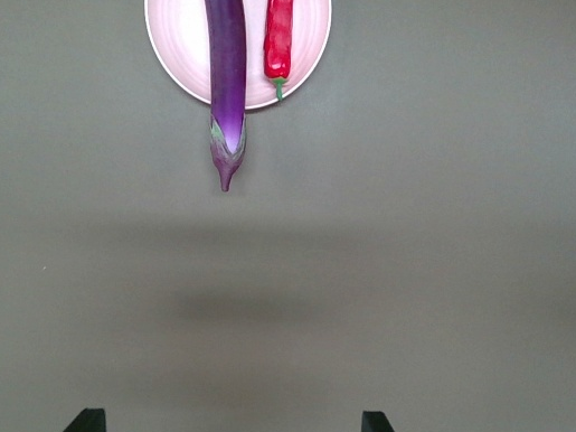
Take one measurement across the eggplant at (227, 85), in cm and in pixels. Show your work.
Physical size ≈ 3.6 cm
Edges: (211, 86), (245, 85)
Size in the image = √((245 - 211)² + (86 - 85)²) = 34 px
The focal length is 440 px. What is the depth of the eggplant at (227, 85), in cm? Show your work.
Distance = focal length · physical size / size in the image = 440 · 3.6 / 34 = 46.6 cm
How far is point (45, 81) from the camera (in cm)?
48.7
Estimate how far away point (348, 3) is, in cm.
48.0
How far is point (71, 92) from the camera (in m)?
0.49
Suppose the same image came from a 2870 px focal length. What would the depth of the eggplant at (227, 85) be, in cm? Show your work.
Distance = focal length · physical size / size in the image = 2870 · 3.6 / 34 = 303.9 cm
